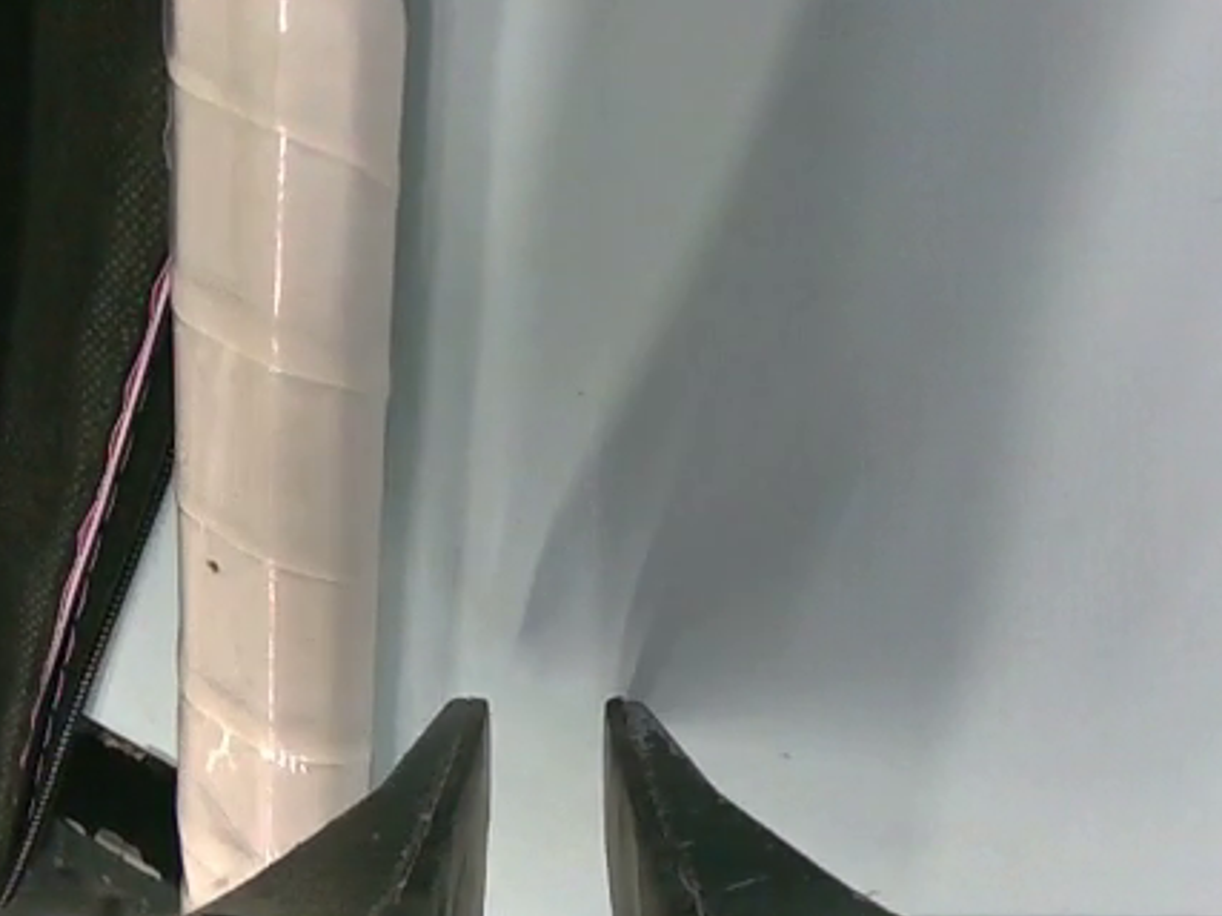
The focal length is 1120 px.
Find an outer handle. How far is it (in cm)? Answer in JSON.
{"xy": [287, 390], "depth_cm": 12.8}
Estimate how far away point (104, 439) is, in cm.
17.5
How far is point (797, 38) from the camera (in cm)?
12.2
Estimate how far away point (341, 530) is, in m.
0.136
